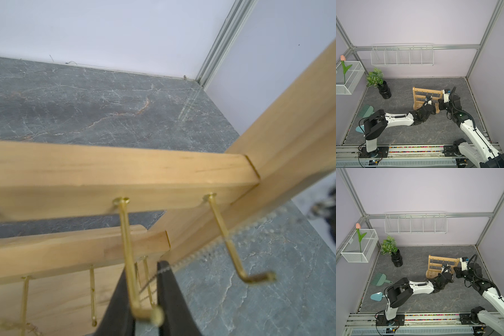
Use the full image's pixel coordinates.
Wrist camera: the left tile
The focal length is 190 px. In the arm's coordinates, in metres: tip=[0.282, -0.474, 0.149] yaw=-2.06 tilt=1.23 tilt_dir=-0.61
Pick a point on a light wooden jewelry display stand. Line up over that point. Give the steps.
Light wooden jewelry display stand: at (46, 171)
Going straight down, the gripper lands at: (99, 310)
Gap right in the image ~ -0.048 m
Gap up in the image ~ 0.013 m
Image right, in the arm's axes = (cos(yaw), sin(yaw)) = (cos(-2.06), sin(-2.06)) = (-0.470, -0.883)
Image up, in the arm's axes = (-sin(yaw), cos(yaw)) = (0.883, -0.470)
Move = gap right * image right + gap up * image up = -0.048 * (-0.470, -0.883) + 0.013 * (0.883, -0.470) = (0.034, 0.036) m
New position = tip + move = (0.282, -0.474) + (0.034, 0.036) = (0.316, -0.438) m
Length of the move = sqrt(0.034**2 + 0.036**2) = 0.050 m
Already lined up (within 0.02 m)? 0.050 >= 0.02, so no
